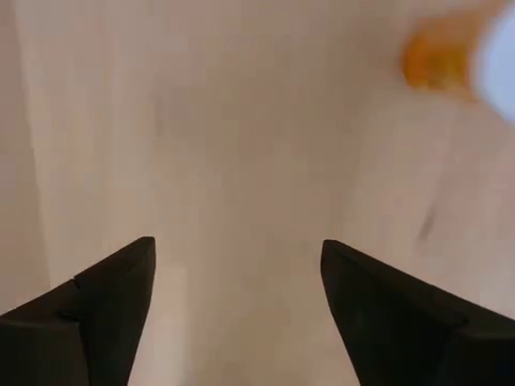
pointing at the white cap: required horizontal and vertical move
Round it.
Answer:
9 cm to the right / 6 cm up.
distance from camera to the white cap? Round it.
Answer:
~11 cm.
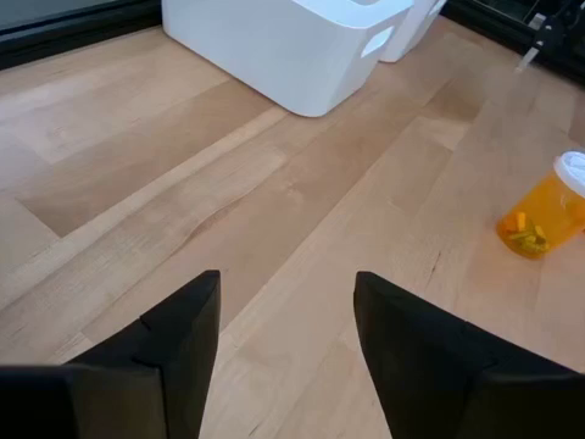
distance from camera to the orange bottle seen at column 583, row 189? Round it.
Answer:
~23 cm.
